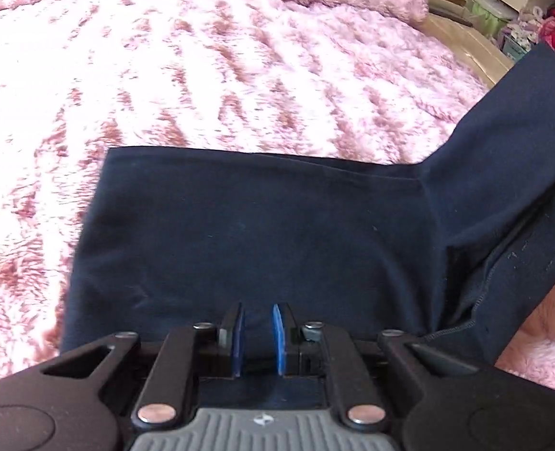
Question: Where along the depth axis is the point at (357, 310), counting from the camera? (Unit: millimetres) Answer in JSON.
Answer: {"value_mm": 234}

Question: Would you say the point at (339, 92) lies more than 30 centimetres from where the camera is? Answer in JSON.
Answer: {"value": true}

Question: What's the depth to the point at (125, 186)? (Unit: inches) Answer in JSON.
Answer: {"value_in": 10.5}

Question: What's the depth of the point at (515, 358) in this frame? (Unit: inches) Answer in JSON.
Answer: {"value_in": 8.5}

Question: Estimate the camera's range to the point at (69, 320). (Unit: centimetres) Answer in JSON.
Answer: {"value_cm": 19.3}

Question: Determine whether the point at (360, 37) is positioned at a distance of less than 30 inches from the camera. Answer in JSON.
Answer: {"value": true}

